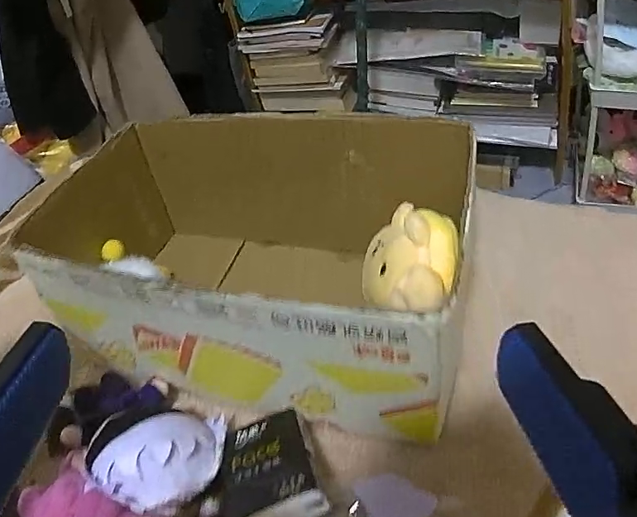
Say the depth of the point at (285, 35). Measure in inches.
37 inches
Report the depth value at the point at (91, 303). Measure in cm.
26 centimeters
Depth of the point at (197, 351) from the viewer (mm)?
256 millimeters
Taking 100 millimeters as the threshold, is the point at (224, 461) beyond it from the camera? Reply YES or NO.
YES
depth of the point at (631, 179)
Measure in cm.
84 centimeters
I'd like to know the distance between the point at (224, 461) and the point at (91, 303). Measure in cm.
11 centimeters
